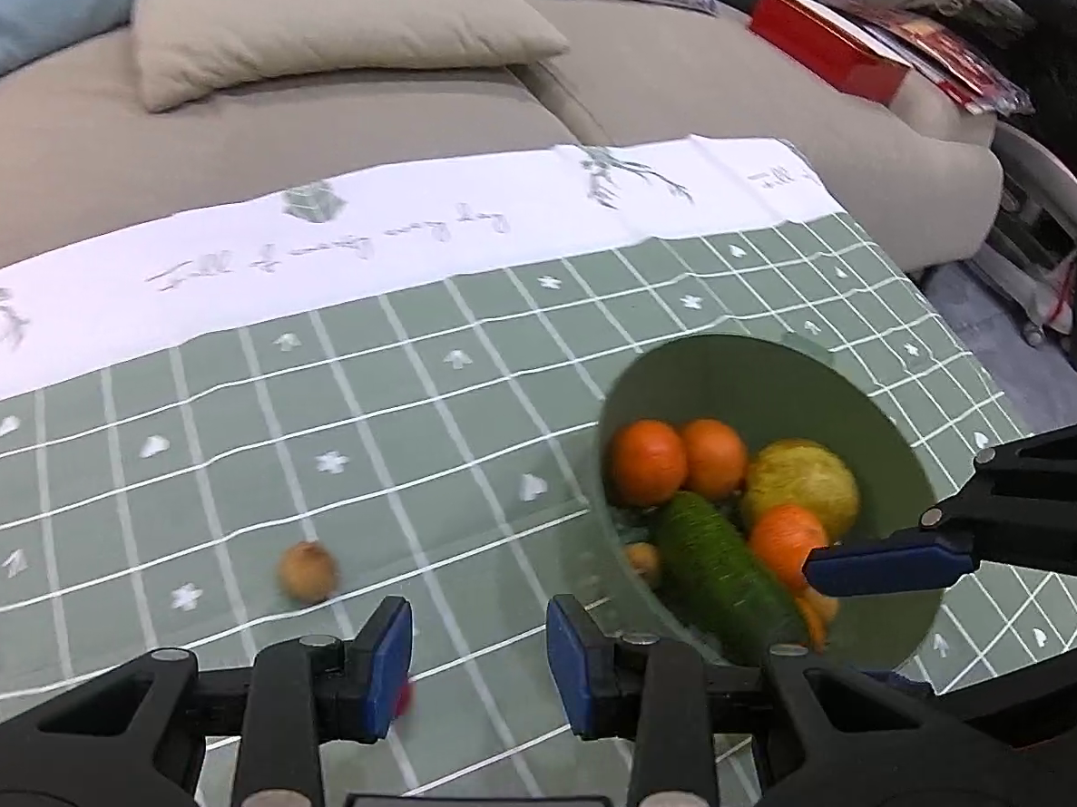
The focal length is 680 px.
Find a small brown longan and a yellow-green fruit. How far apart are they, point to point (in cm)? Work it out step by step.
Small brown longan: pixel (305, 571), depth ~ 29.6 cm
Yellow-green fruit: pixel (799, 472), depth ~ 31.8 cm
Offset across the image ~ 24.6 cm
Depth offset = 31.8 - 29.6 = 2.2 cm
Distance = sqrt(offset across the image**2 + depth offset**2) = sqrt(24.6**2 + 2.2**2) = 24.7 cm
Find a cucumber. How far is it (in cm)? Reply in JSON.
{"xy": [734, 599], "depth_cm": 25.1}
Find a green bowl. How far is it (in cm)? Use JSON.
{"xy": [769, 391], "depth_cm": 35.1}
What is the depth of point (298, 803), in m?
0.059
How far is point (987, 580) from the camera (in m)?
0.360
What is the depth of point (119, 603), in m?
0.292
